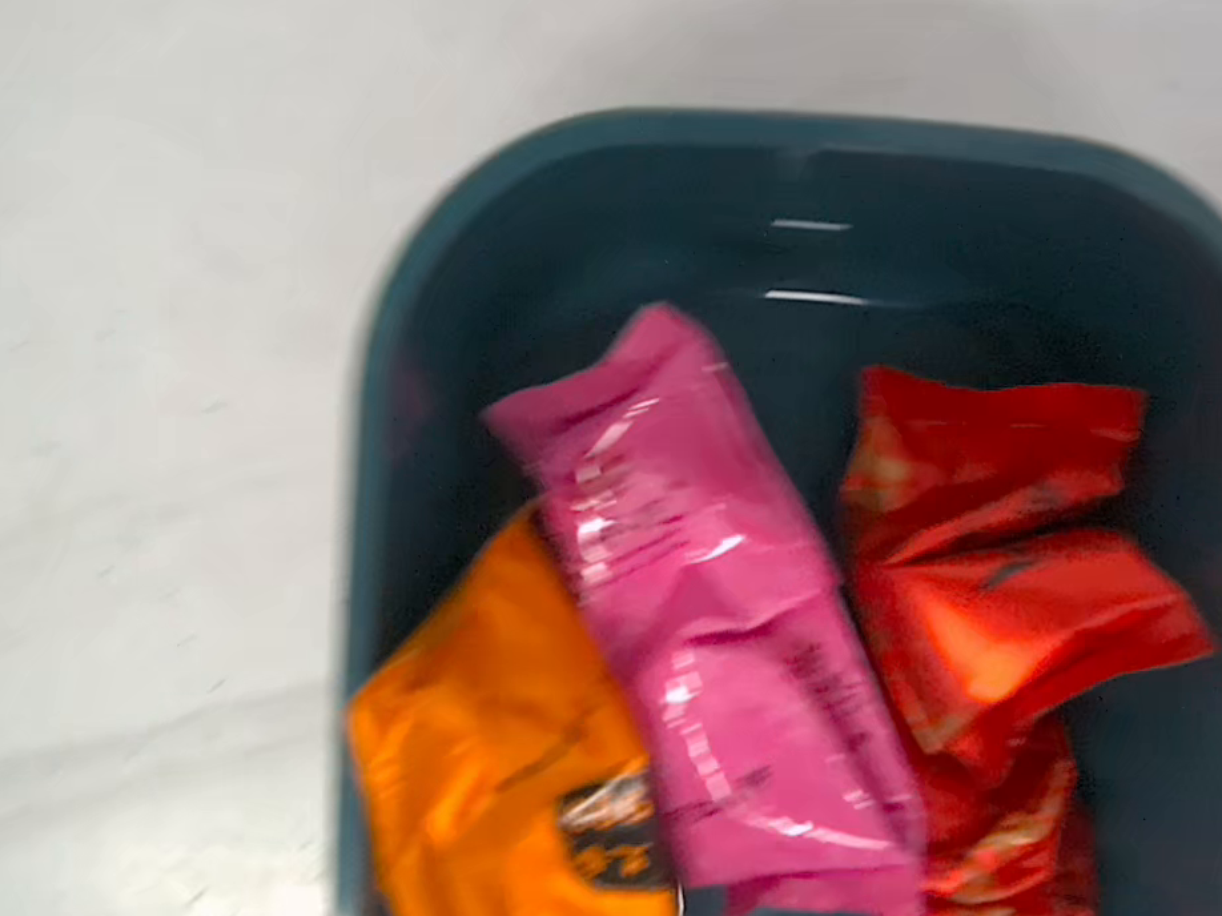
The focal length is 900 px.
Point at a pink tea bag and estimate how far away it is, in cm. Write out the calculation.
Location: (674, 513)
Edge pixels: (603, 357), (838, 913)
Size in the image = √((838 - 603)² + (913 - 357)²) = 604 px
Real size ≈ 10.8 cm
Depth = focal length × real size / size in the image = 900 × 10.8 / 604 = 16.1 cm
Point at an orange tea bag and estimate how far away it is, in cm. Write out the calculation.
Location: (497, 746)
Edge pixels: (383, 894), (658, 829)
Size in the image = √((658 - 383)² + (894 - 829)²) = 283 px
Real size ≈ 4.7 cm
Depth = focal length × real size / size in the image = 900 × 4.7 / 283 = 14.9 cm
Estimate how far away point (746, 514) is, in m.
0.161
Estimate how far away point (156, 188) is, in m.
0.205
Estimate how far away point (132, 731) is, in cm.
21.5
